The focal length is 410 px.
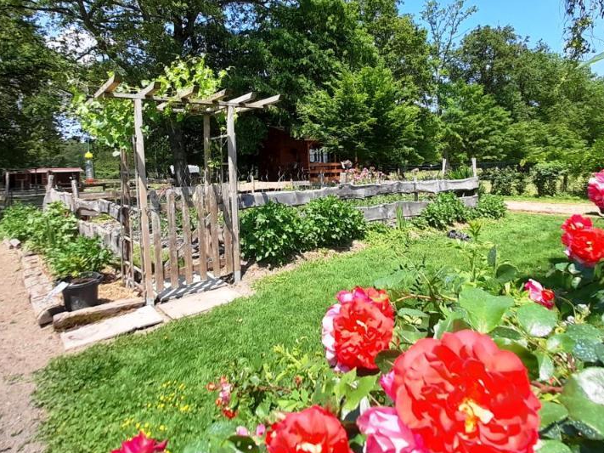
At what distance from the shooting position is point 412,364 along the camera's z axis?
56 centimetres

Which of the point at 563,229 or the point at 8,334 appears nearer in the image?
the point at 563,229

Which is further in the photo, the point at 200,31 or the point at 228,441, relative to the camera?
the point at 200,31

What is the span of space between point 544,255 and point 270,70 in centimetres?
1221

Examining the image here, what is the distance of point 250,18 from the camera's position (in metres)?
16.1

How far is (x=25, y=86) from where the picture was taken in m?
14.3

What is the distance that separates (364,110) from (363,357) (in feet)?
49.6

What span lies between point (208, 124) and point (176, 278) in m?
2.19

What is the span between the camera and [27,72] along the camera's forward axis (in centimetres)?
1385

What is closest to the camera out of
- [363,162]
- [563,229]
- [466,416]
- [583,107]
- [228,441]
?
[466,416]

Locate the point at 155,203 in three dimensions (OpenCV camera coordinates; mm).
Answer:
(-1587, -277, 4467)

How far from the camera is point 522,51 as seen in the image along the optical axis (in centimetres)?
3199

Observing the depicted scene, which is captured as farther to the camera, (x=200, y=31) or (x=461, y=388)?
(x=200, y=31)

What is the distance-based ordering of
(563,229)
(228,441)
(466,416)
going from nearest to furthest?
(466,416)
(228,441)
(563,229)

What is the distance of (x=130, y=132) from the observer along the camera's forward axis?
520 centimetres

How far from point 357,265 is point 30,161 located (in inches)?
860

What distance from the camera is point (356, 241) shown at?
727cm

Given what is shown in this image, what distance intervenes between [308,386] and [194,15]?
15033 mm

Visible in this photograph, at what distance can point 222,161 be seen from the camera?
5837mm

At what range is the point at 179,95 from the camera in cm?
474

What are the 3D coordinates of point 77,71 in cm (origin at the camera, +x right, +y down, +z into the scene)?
(-730, -509, 1293)

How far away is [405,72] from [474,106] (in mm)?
4763

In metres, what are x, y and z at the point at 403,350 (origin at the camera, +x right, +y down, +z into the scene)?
(0.24, 0.28, 0.99)
